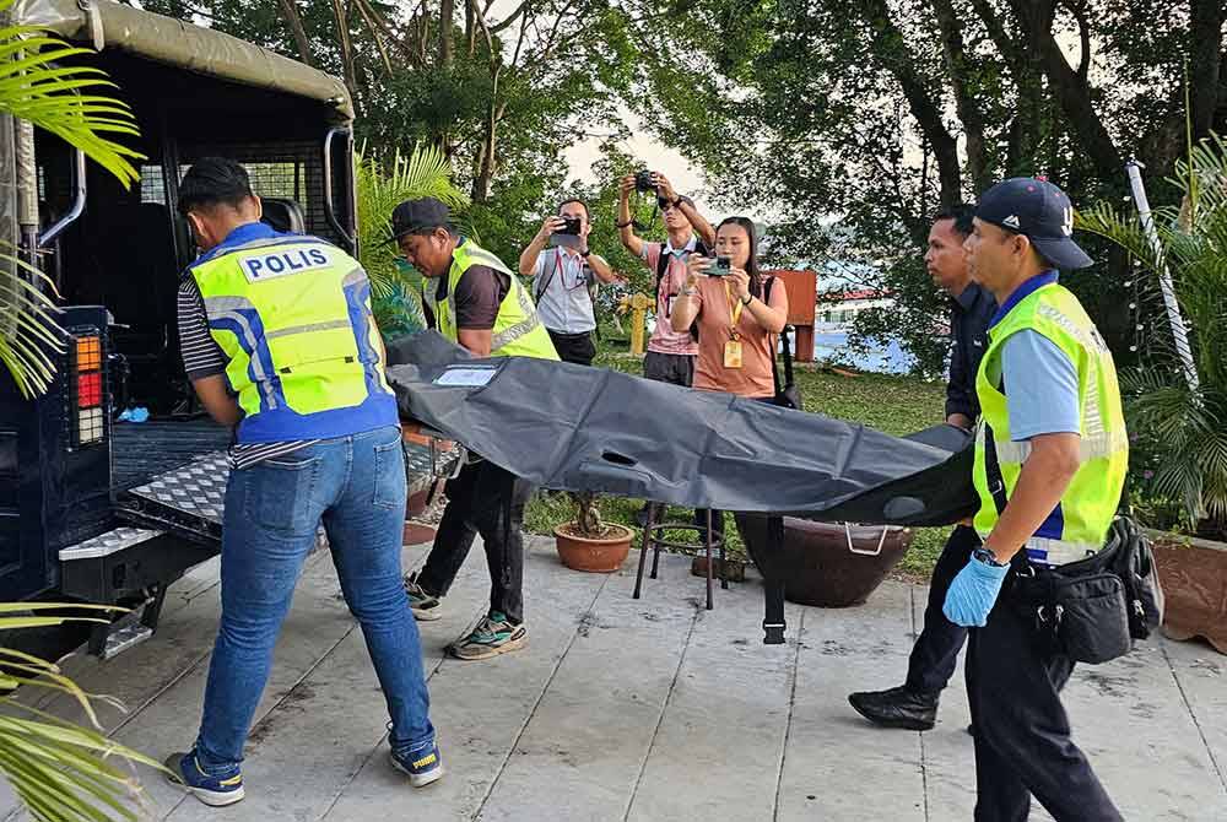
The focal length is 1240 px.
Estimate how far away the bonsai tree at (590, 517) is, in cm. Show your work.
Opposite edges: (586, 491), (591, 538)
True span ≈ 24.2 cm
Span in the image = √((591 − 586)² + (538 − 491)²) = 47 px
Distance = focal length × true span ÷ span in the image = 1240 × 24.2 ÷ 47 = 638.5 cm
